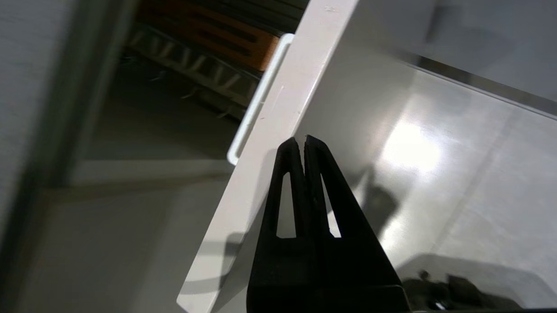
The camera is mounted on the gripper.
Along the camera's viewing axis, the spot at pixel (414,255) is 30.7 inches out.
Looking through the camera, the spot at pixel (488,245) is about 28.2 inches away.
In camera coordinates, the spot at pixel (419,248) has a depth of 30.5 inches.
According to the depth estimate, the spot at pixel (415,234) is 30.7 inches from the camera.
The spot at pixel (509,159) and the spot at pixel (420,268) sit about 13.9 inches from each other.
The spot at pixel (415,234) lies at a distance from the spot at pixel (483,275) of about 7.0 inches.
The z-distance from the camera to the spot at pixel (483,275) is 28.3 inches.
